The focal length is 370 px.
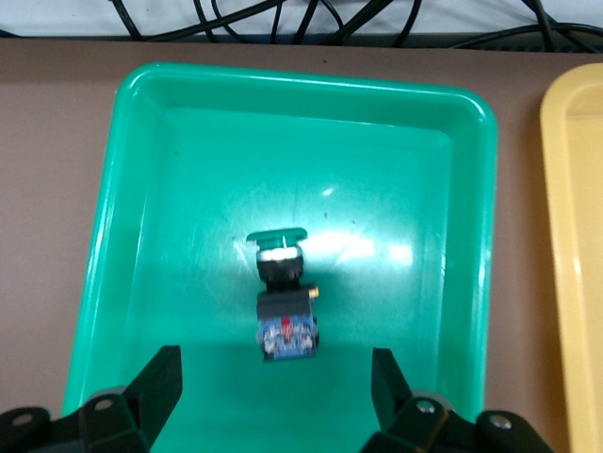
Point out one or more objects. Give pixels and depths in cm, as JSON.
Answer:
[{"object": "green-capped button", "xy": [283, 297], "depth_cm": 21.8}]

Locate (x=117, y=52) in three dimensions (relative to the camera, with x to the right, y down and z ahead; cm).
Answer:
(-14.1, -13.3, 27.3)

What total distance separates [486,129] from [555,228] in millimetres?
75

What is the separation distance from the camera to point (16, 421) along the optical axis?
3.85 inches

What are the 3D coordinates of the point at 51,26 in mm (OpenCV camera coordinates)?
(-197, -157, 282)

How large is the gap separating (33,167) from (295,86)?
7.87 inches

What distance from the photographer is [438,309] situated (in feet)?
0.804

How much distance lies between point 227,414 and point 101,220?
0.152m

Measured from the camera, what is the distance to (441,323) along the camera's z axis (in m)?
0.243

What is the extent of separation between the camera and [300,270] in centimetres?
22.7

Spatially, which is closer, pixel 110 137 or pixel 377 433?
pixel 377 433

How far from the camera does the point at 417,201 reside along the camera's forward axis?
0.835 feet

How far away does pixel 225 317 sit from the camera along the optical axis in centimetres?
24.9

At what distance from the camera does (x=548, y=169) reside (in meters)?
0.226

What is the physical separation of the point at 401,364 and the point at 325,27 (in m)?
0.250

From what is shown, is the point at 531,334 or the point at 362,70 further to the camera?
the point at 362,70

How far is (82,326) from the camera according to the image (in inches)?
8.85
